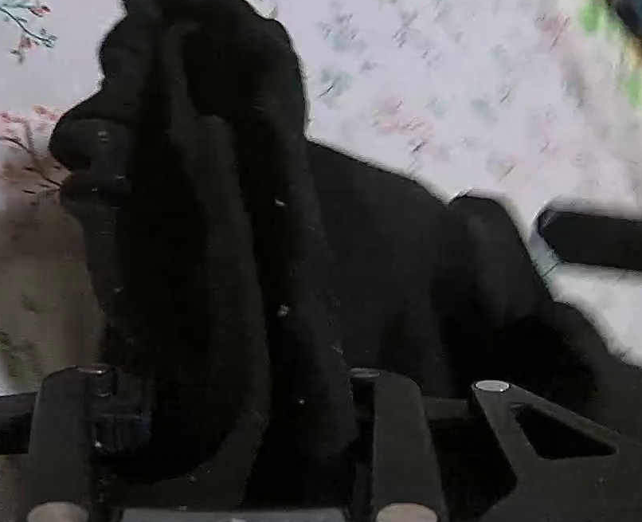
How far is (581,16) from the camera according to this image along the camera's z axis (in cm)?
71.6

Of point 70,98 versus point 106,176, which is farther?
point 70,98

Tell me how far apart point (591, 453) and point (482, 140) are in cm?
35.2

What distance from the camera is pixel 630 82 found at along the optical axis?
2.896ft

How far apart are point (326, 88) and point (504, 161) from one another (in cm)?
17.6

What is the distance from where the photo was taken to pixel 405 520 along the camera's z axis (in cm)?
6.4

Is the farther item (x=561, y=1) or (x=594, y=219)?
(x=561, y=1)

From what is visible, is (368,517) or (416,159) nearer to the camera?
(368,517)

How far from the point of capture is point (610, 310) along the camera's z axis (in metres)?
0.483

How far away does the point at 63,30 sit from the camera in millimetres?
203

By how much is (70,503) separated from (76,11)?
21.0 centimetres

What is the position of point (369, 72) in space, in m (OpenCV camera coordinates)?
(0.030, -0.110, 0.338)

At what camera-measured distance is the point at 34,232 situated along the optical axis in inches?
6.79

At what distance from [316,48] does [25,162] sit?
185 millimetres

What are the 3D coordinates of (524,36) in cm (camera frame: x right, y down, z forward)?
(22.3, -23.0, 57.3)

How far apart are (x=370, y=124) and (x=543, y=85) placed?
1.078 feet

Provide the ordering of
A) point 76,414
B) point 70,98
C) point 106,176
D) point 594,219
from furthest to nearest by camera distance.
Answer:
point 70,98 > point 594,219 > point 106,176 > point 76,414

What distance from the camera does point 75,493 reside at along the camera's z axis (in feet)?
0.205

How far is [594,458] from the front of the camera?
0.242ft

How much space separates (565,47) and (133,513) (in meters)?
0.719

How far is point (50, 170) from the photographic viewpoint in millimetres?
183

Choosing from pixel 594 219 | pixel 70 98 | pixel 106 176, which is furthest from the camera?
pixel 70 98

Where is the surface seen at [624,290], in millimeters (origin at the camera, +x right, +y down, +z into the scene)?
(303, 35, 535)
